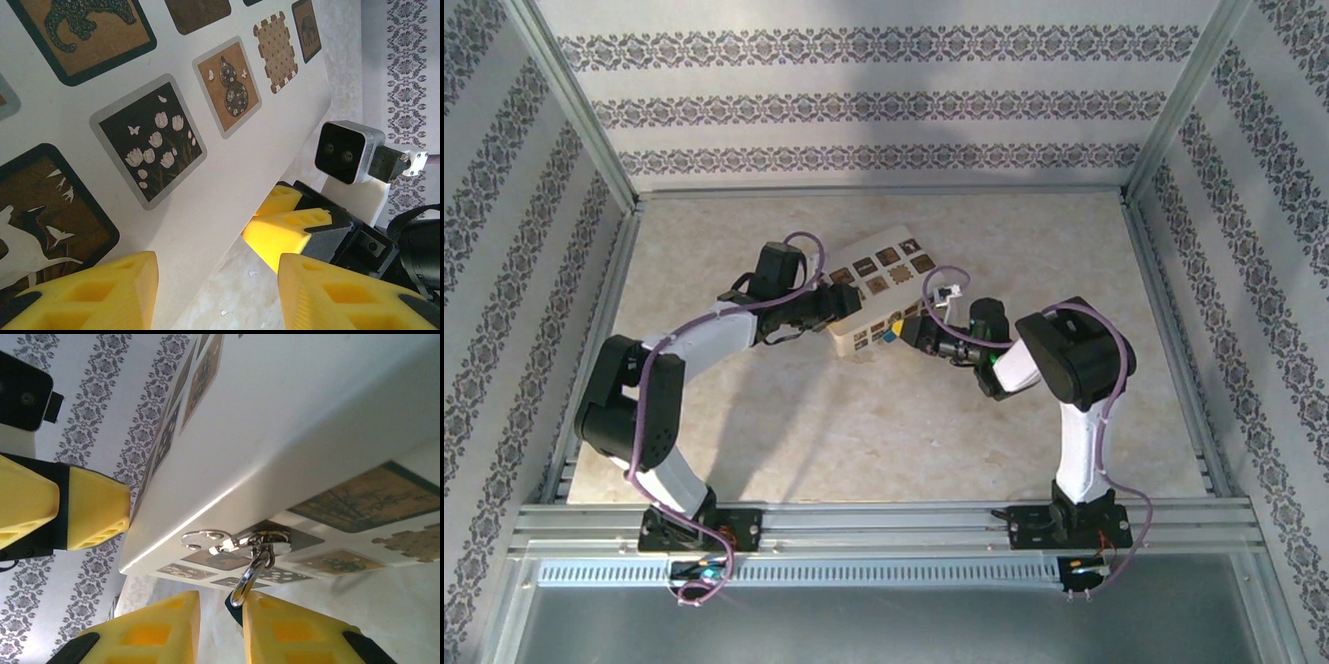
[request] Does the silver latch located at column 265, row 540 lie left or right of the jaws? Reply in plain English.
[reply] I'd say right.
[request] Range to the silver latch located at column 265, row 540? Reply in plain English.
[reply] About 8 cm.
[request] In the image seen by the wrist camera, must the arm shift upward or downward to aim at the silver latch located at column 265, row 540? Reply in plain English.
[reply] Camera frame says up.
